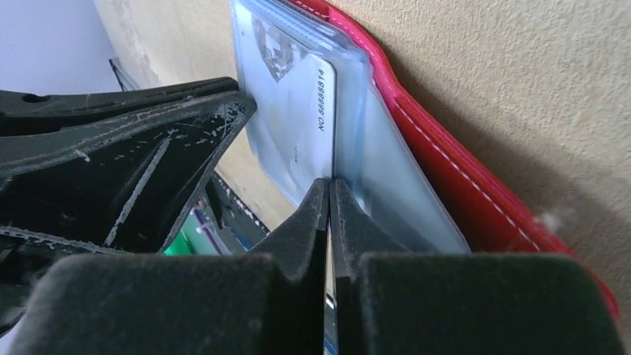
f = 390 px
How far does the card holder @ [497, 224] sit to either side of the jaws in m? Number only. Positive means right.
0.040
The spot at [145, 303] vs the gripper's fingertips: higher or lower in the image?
lower
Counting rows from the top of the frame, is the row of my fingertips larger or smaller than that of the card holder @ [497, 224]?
smaller
